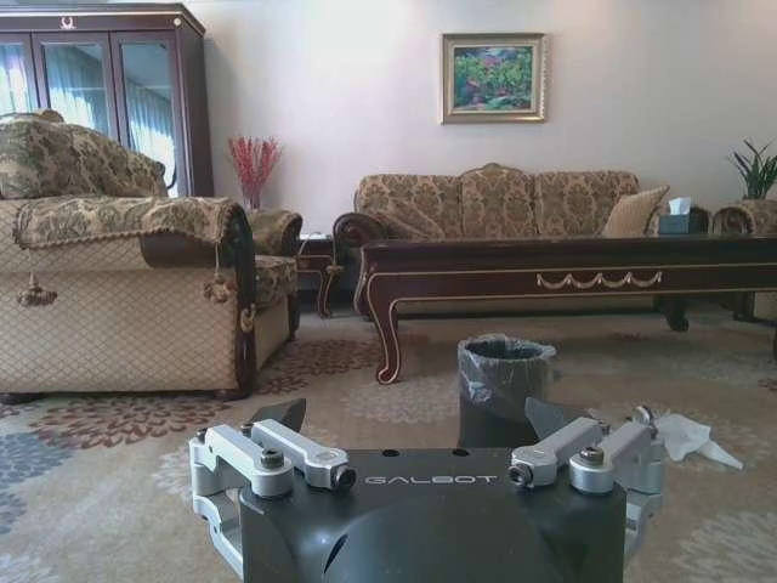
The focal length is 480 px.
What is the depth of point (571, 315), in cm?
295.0
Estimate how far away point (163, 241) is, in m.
1.362
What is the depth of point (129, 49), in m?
3.188
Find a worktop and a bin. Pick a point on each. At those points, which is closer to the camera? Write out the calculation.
Worktop: pixel (572, 272), depth ≈ 169.2 cm
Bin: pixel (502, 383), depth ≈ 108.7 cm
Comparison: 108.7 < 169.2
Answer: bin
